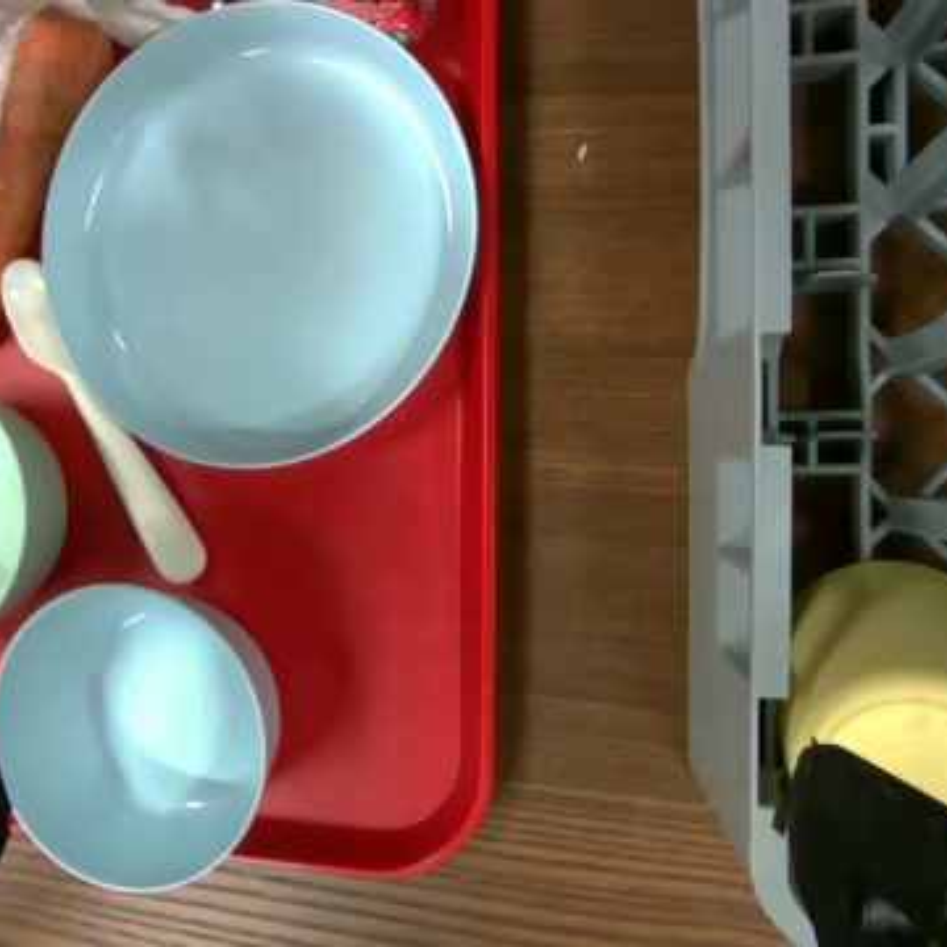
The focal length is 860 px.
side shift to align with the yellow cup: Right: 12.6 centimeters.
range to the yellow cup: 20.4 centimeters.
